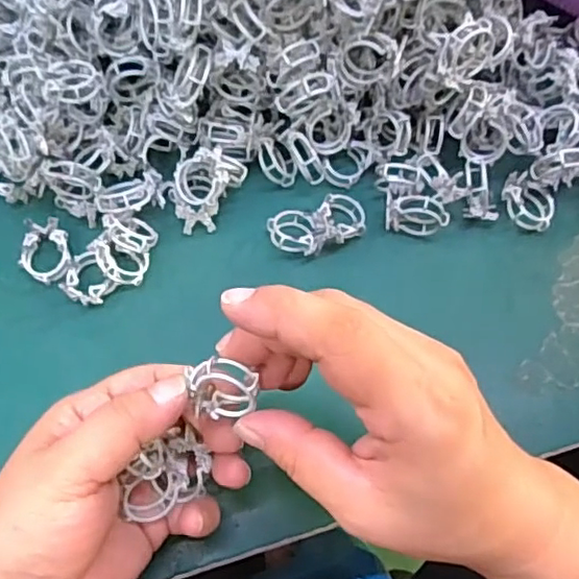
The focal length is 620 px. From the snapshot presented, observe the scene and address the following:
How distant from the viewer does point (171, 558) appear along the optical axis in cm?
27.9

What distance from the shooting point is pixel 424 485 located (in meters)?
0.193

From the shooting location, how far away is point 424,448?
0.187 meters

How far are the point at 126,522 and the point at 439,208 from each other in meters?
0.220

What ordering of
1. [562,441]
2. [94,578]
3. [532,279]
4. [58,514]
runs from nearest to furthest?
[58,514] < [94,578] < [562,441] < [532,279]

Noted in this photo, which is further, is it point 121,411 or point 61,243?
point 61,243

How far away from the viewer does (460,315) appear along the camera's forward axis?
1.089 feet

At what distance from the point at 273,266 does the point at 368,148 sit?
8.5 cm

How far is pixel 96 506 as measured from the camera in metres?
0.211

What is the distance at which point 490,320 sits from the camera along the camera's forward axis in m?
0.330

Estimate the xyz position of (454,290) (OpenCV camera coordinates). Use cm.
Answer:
(8.7, 0.2, 33.7)

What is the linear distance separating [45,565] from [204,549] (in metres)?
0.096

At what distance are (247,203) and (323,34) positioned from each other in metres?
0.093

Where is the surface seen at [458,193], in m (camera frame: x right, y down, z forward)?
(0.087, -0.048, 0.335)

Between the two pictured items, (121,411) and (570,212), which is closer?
(121,411)

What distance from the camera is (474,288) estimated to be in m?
0.336

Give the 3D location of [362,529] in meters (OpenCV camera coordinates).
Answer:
(0.025, 0.083, 0.208)

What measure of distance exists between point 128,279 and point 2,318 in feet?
0.229

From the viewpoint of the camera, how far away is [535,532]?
0.211 m

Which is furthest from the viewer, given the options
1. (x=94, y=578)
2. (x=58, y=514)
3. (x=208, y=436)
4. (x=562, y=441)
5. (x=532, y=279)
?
(x=532, y=279)

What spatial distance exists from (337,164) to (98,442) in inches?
8.78

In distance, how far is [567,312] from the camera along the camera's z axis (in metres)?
0.337

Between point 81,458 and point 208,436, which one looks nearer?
point 81,458
